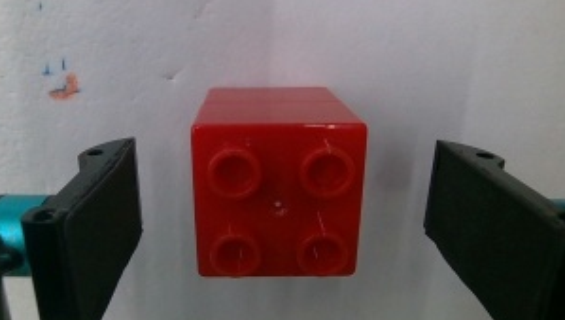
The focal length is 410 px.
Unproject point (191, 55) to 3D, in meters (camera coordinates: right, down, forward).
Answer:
(-0.024, -0.027, 0.105)

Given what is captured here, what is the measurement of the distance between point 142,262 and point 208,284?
0.85 inches

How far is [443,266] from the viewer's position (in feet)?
0.429

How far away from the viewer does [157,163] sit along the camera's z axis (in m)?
0.114

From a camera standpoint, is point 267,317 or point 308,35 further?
point 267,317

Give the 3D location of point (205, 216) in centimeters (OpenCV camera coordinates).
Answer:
(-1.5, 1.1, 7.7)

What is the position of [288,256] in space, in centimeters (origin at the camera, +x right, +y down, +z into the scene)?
(0.1, 1.9, 8.2)

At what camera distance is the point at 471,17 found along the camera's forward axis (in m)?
0.107

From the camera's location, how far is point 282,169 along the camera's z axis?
7.6 cm

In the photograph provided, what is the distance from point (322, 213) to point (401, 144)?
0.048 m

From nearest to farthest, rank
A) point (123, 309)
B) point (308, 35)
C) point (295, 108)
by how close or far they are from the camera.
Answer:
1. point (295, 108)
2. point (308, 35)
3. point (123, 309)

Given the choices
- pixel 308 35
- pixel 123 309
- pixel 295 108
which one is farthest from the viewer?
pixel 123 309

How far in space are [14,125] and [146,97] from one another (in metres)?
0.039

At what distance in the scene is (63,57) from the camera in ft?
0.335

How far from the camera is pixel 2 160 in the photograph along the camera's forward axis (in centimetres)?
11.0

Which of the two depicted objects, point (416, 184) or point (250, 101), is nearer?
point (250, 101)

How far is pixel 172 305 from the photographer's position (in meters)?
0.130

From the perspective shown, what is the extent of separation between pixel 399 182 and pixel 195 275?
67 millimetres

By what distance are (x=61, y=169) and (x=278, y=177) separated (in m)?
0.072

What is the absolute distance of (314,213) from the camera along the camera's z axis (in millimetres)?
79

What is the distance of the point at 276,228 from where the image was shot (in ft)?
0.262

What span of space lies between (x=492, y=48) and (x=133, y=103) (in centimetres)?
9.5

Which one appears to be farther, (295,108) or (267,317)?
(267,317)
